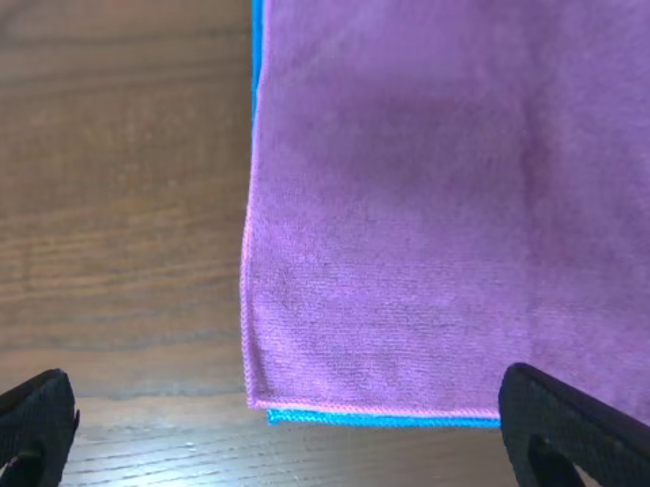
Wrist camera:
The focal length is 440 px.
(1) Sideways, where's the purple fabric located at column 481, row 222 compared to the fingertips? No need to be exact. Spell it out.
Solution: one hundred millimetres right
(2) how far till the fingertips are even with the purple fabric
No need to be exact. Spell it out.
Solution: one hundred thirty millimetres
